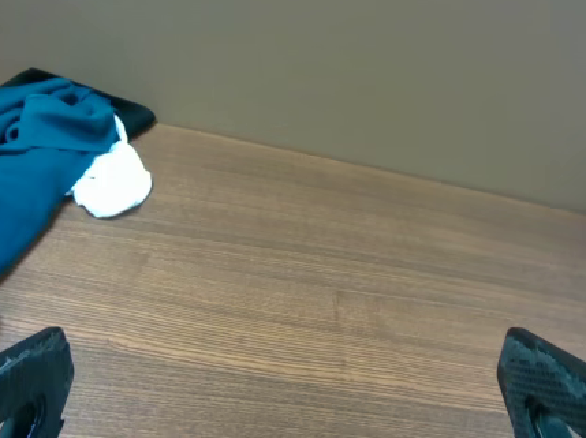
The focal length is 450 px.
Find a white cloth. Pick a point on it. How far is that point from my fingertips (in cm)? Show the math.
Where the fingertips would meet: at (285, 349), depth ≈ 9.5 cm
White cloth: at (114, 186), depth ≈ 42.4 cm
Ahead = object depth − fingertip depth = 42.4 − 9.5 = 32.9 cm
Right of the fingertips ≈ -16.7 cm
Down from the fingertips ≈ -4.0 cm
Distance = √(ahead² + right² + down²) = √(32.9² + (-16.7)² + (-4.0)²) = 37.1 cm
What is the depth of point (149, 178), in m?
0.464
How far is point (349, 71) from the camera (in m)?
0.568
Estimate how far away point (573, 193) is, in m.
0.665
